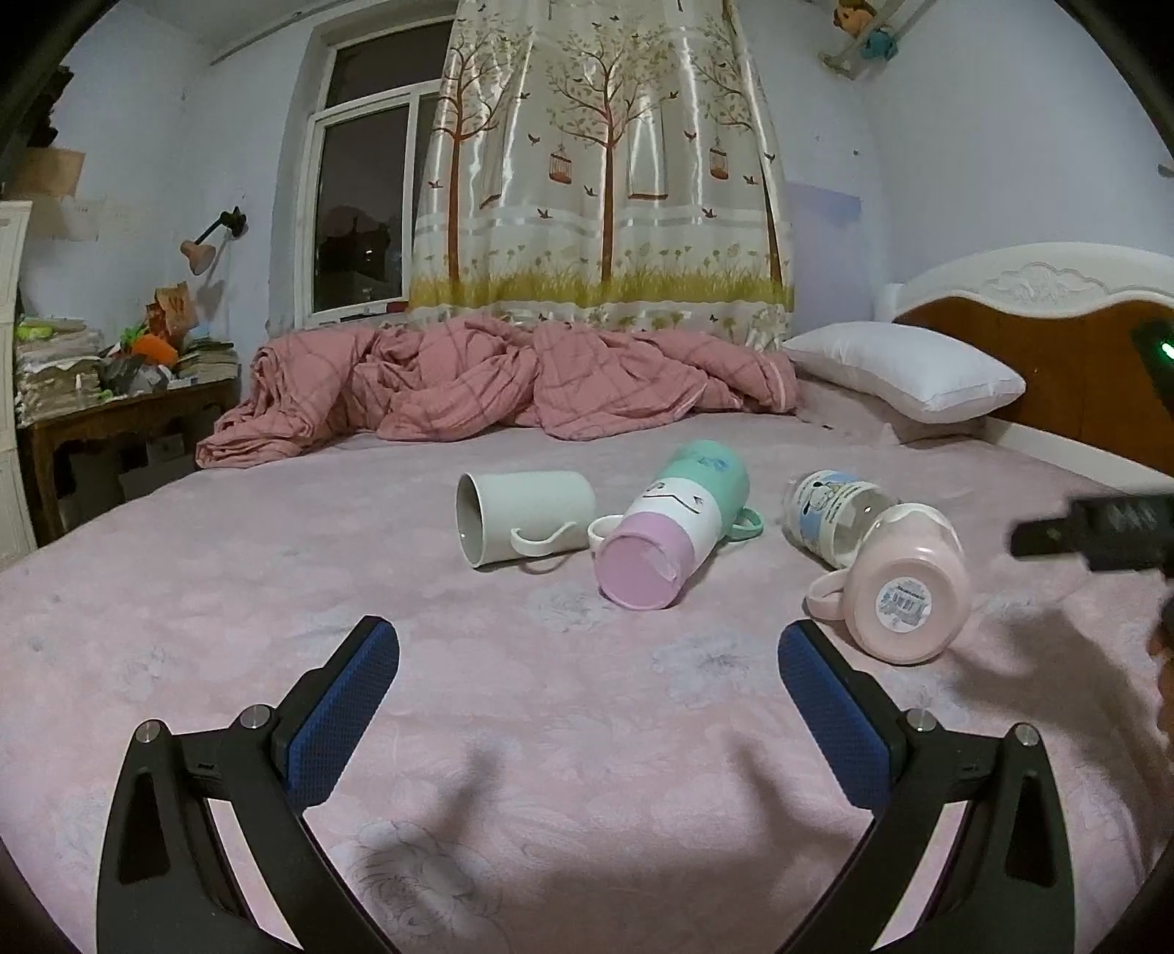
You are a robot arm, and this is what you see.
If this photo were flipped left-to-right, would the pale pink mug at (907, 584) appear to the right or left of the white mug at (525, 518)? Left
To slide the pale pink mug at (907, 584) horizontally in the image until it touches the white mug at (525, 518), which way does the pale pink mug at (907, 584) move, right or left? Left
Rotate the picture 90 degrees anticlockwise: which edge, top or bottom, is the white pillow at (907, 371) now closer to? Top
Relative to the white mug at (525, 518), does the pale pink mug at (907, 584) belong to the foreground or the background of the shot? The foreground
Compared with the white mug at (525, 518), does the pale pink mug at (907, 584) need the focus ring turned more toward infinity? No
